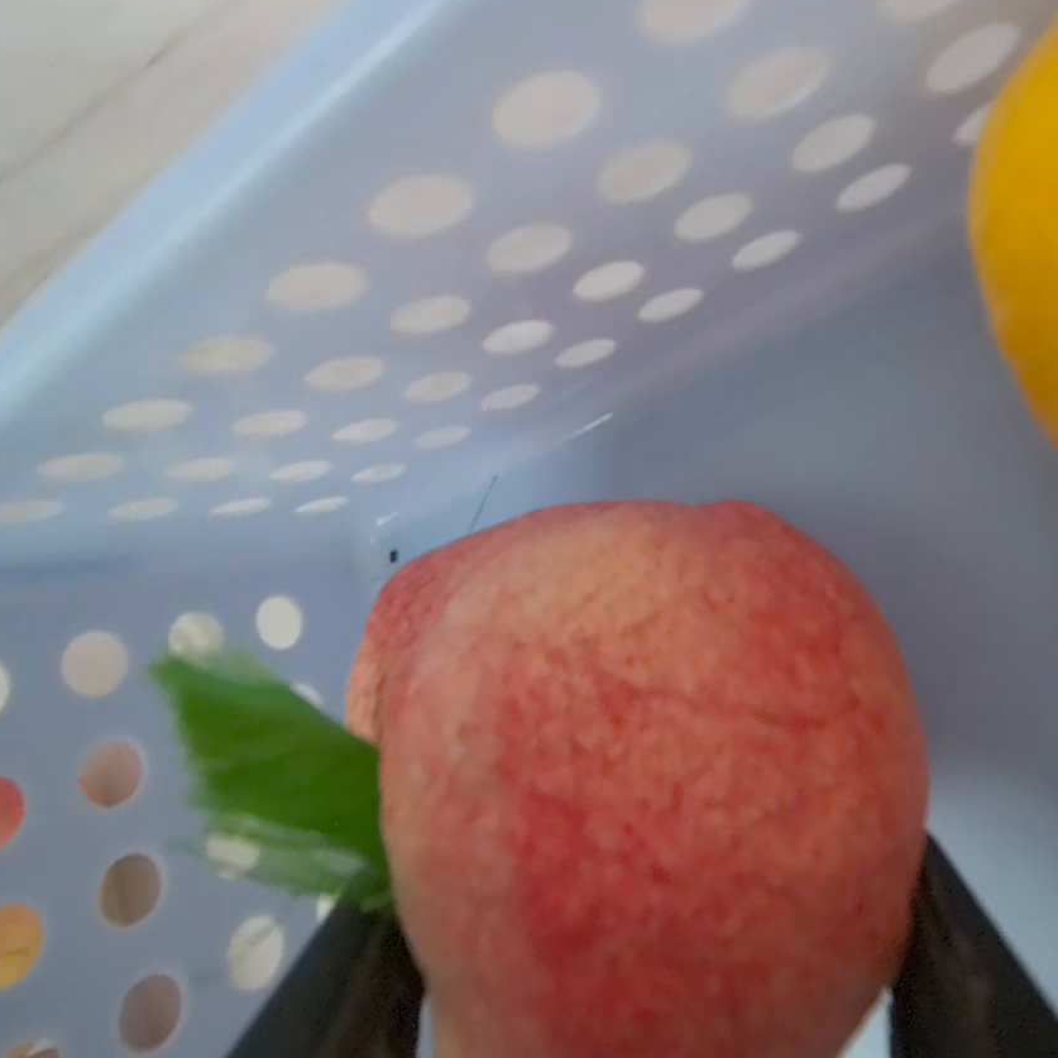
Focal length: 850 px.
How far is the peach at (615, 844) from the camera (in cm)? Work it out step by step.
True size ≈ 4.6 cm
Edge pixels: (397, 899), (926, 766)
Size in pixels = sqrt((926 - 397)^2 + (899 - 766)^2) = 545 px
Depth = focal length * true size / size in pixels = 850 * 4.6 / 545 = 7.2 cm
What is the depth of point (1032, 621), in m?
0.102
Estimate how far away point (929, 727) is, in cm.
10.8
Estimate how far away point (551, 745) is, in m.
0.066
